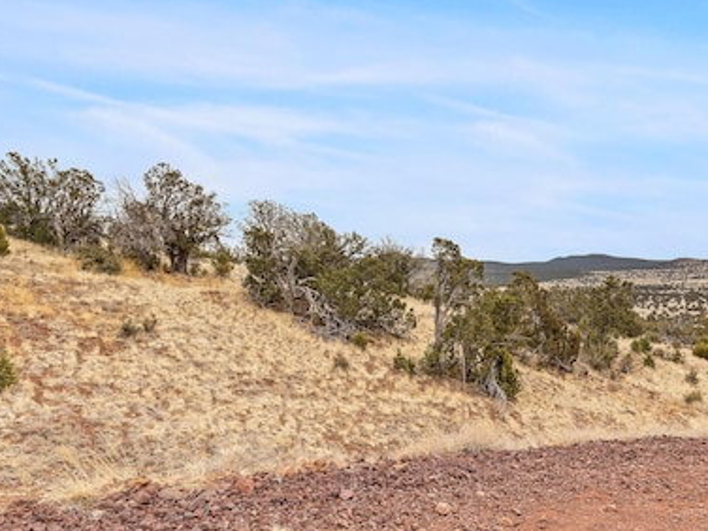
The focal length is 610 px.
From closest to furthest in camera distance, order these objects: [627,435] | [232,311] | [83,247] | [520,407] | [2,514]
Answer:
[2,514], [627,435], [520,407], [232,311], [83,247]

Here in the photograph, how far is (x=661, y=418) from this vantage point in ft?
64.6

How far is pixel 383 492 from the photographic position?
5.55 meters

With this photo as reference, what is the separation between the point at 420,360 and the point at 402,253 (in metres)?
8.81

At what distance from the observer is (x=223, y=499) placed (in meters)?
5.41

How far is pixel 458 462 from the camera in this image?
6.58m

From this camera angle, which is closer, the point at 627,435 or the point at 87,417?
the point at 627,435

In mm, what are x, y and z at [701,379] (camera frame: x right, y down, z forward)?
(14796, 4875, 24566)

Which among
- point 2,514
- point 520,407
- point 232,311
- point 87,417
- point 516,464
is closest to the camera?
point 2,514

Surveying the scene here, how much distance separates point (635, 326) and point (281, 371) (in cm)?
1664

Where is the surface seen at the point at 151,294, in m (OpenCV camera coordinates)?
(-7.11, 1.07, 23.00)

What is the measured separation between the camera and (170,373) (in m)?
16.8

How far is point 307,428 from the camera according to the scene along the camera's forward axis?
15.3m

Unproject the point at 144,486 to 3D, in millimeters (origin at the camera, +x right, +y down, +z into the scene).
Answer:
(-1901, 2046, 5912)

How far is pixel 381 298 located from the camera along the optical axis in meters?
23.6

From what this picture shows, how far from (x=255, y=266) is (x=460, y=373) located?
9.51 metres

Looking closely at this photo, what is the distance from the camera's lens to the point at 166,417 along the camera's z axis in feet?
47.6

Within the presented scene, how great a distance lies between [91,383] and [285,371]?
539 centimetres

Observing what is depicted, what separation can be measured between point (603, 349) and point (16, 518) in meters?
23.3

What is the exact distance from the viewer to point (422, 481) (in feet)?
19.3

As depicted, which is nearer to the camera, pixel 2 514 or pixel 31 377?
pixel 2 514

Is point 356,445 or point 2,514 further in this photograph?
point 356,445

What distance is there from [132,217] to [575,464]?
24467 millimetres
